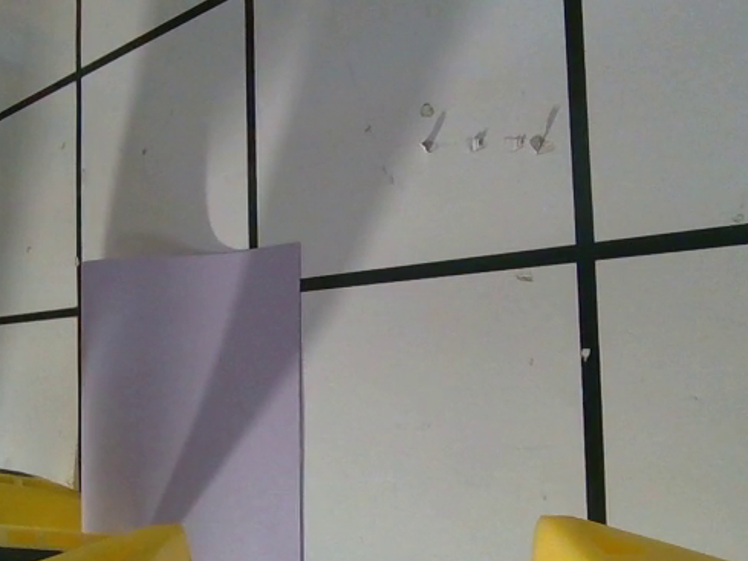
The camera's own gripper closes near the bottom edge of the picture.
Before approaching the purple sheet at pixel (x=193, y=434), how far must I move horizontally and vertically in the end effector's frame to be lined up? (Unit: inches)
2.1 to the left, 2.0 down
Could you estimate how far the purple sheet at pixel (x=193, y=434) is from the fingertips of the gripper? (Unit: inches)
4.9
